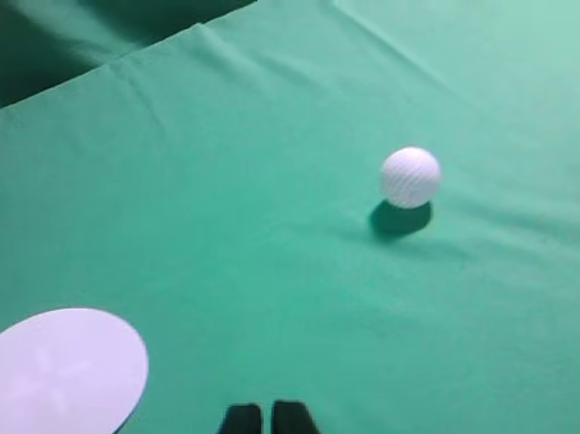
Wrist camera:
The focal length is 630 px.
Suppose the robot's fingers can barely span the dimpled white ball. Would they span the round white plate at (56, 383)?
no
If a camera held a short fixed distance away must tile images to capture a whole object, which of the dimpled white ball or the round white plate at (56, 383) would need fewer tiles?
the dimpled white ball
